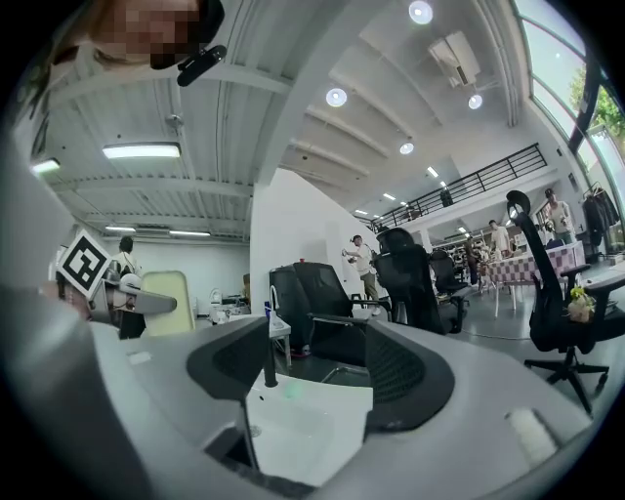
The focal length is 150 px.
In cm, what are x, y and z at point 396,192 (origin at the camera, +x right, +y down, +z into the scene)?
(403.3, -266.2, 643.2)

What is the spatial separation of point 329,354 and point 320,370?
26.37 inches

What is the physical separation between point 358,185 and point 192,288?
801.5 centimetres

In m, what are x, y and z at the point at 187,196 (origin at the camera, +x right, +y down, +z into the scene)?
(-2.683, -1.058, 2.429)

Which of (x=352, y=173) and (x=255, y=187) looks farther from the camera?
(x=352, y=173)

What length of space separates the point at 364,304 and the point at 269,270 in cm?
134.7

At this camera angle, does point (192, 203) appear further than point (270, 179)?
Yes

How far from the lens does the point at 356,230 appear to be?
416.2 cm

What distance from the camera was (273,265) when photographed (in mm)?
2034

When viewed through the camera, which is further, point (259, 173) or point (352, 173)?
point (352, 173)

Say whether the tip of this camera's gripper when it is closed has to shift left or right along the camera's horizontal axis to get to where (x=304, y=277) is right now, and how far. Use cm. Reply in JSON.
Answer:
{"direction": "left", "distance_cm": 5.9}

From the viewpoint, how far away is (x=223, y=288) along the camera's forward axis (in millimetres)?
4192

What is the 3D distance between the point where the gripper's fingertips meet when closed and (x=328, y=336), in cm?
95.2

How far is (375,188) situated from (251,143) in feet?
20.297

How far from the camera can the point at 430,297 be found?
735mm

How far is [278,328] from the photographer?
3.266ft

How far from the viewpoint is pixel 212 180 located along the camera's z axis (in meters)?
2.099

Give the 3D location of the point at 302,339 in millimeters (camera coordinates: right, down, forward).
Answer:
(-133, 986, 1416)

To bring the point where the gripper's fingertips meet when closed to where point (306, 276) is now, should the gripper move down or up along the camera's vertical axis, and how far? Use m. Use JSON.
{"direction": "down", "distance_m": 0.141}

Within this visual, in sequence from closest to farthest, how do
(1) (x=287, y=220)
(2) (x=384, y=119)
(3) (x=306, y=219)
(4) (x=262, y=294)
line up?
(4) (x=262, y=294)
(1) (x=287, y=220)
(3) (x=306, y=219)
(2) (x=384, y=119)

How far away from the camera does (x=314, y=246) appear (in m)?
3.060

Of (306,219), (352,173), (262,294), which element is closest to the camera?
(262,294)

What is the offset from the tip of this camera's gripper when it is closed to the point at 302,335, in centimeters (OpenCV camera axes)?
(-12.5, 88.6, 131.4)

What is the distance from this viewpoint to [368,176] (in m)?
6.368

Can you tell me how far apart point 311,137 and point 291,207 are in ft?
11.485

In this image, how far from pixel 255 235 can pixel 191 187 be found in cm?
152.5

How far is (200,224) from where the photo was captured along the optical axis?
334.1 cm
